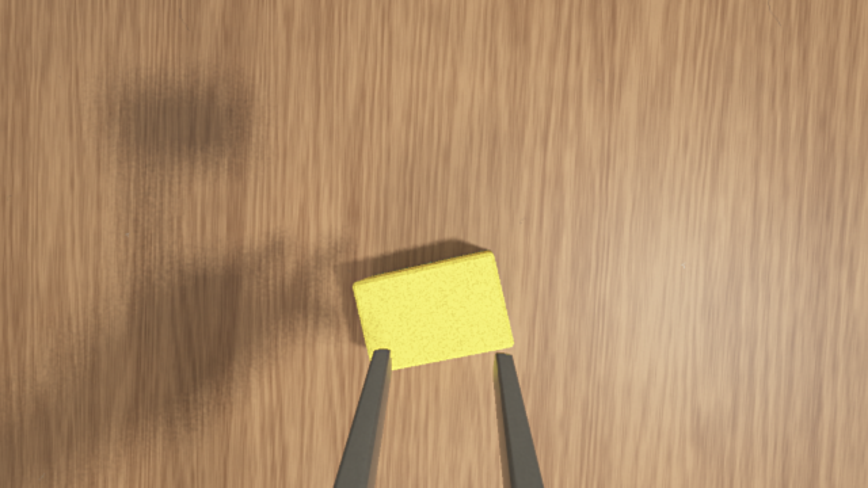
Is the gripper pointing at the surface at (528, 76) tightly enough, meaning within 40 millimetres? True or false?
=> false
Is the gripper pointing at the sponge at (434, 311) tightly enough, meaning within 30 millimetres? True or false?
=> false
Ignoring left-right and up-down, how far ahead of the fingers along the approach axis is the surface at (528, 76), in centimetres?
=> approximately 20.1 centimetres
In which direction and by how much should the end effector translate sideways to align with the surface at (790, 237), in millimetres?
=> right: 210 millimetres
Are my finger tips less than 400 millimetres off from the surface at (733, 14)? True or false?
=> true
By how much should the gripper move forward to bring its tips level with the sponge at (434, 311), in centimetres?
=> approximately 9.2 centimetres
